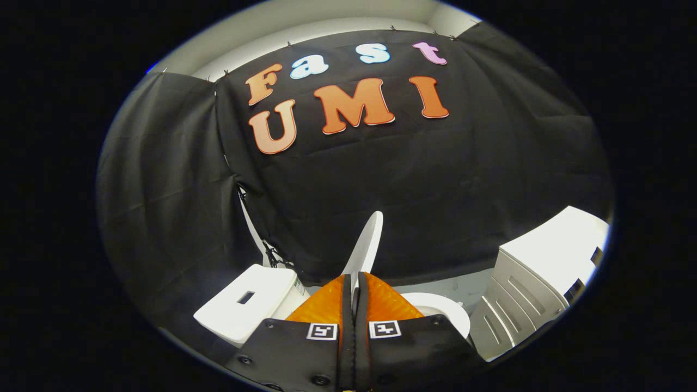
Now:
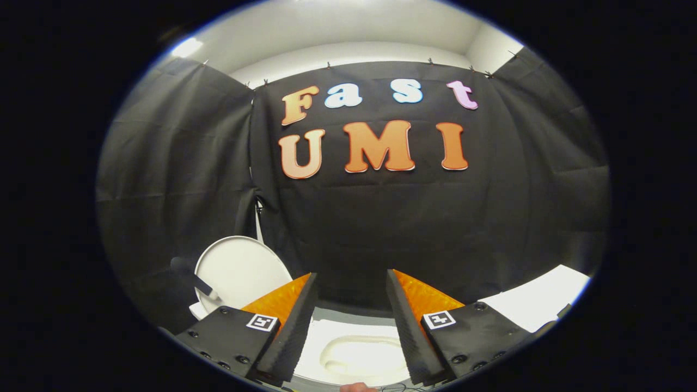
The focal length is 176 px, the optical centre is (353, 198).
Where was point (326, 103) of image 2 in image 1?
[292, 76]
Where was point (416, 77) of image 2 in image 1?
[381, 41]
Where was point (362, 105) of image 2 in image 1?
[329, 71]
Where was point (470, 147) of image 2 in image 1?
[447, 96]
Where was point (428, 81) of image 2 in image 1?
[393, 44]
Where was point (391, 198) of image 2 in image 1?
[376, 153]
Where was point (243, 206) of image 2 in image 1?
[225, 196]
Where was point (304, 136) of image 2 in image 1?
[274, 110]
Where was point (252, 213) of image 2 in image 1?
[236, 202]
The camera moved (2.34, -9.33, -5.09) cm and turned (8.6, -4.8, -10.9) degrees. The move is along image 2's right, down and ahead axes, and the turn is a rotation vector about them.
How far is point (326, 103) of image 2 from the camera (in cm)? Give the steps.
Same point in image 1: (292, 76)
Lens distortion: too large to triangulate
Depth ≈ 94.3 cm
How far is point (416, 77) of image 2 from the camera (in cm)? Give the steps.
Same point in image 1: (381, 41)
Lens distortion: too large to triangulate
Depth ≈ 75.1 cm
